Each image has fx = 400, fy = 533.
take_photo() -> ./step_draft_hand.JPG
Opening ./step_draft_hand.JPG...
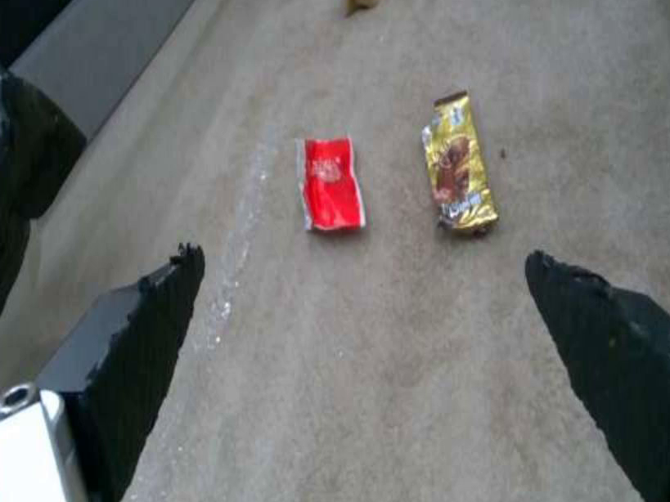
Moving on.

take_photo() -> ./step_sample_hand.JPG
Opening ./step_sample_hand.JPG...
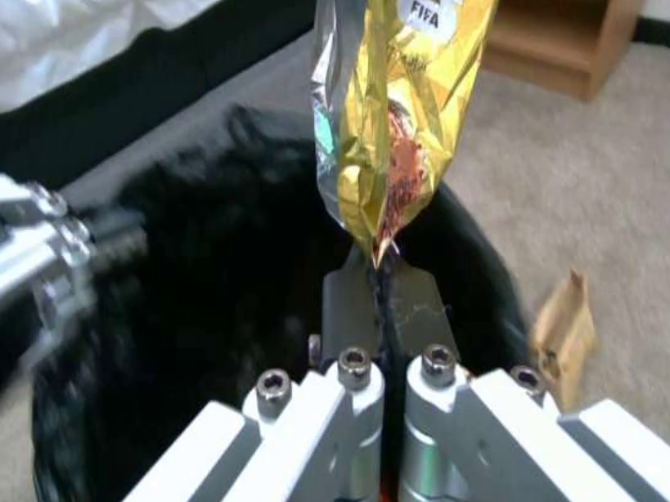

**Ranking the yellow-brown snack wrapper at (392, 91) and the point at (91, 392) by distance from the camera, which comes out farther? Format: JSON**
{"value": "point at (91, 392)"}

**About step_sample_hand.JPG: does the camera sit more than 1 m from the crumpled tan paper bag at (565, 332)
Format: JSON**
{"value": false}

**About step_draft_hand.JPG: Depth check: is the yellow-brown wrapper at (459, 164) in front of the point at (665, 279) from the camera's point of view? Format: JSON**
{"value": false}

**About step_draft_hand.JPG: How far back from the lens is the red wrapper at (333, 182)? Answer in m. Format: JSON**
{"value_m": 0.57}

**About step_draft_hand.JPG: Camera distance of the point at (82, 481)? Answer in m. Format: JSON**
{"value_m": 0.07}

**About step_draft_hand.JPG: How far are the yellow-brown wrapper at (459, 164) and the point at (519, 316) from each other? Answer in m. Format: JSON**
{"value_m": 0.19}

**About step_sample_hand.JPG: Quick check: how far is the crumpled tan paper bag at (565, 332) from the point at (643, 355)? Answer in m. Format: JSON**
{"value_m": 0.13}

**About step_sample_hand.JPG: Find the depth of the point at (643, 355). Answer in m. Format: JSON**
{"value_m": 0.55}

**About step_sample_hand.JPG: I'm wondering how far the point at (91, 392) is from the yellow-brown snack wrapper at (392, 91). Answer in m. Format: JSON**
{"value_m": 0.18}

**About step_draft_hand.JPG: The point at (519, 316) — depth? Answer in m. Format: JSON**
{"value_m": 0.43}

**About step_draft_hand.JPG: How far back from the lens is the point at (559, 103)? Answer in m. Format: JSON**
{"value_m": 0.58}

